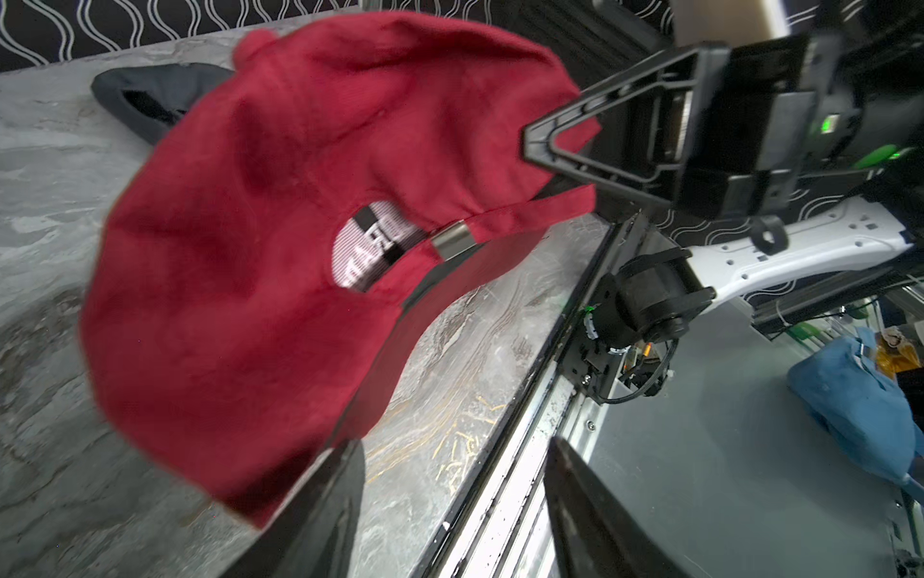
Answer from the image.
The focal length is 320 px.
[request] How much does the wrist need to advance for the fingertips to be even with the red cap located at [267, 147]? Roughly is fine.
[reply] Around 2 in to go.
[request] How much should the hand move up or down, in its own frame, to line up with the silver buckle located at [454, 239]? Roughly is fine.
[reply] It's 1 in up.
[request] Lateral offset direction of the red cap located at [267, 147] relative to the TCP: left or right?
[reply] That's left.
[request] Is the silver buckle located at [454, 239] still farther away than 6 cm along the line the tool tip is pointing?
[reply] Yes.
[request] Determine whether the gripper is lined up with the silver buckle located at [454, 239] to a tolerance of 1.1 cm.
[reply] No.
